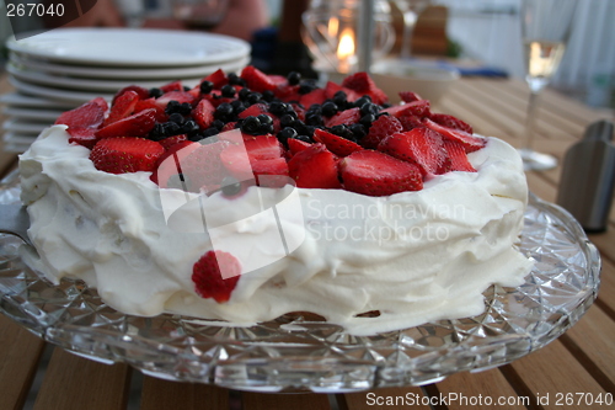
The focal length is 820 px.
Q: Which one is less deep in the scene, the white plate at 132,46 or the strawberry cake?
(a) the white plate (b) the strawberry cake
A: b
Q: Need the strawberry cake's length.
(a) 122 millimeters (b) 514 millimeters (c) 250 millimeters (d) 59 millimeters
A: c
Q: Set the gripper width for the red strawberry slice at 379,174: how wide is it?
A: 22 millimeters.
